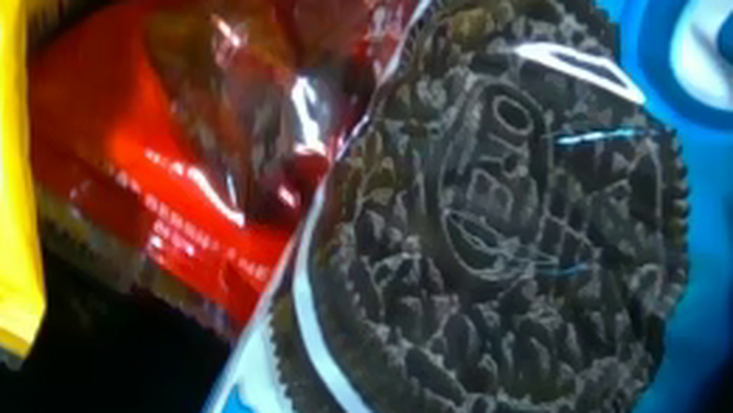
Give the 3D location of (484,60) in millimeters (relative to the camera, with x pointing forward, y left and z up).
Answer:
(88, -11, 13)

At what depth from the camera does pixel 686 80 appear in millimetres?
84

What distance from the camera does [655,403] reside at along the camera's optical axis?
8.5cm

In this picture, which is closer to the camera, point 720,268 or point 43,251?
point 720,268

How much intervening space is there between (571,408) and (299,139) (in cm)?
5.3

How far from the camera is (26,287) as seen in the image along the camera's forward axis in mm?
122

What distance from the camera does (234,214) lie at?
122mm

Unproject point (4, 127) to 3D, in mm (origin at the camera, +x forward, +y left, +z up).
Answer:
(120, 49, 11)

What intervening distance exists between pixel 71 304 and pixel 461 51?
81mm

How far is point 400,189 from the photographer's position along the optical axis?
8.8 centimetres

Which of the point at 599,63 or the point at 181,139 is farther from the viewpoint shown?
the point at 181,139

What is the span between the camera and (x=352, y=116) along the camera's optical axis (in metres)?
0.119

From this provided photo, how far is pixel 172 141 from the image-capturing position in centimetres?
12.4

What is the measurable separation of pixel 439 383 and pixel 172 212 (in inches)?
2.18

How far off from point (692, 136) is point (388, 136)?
0.088ft

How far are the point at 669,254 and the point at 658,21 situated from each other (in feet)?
0.067

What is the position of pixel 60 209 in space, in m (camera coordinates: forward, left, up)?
(0.129, 0.045, 0.000)

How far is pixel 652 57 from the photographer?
84 mm

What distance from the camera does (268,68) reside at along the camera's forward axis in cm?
12.3
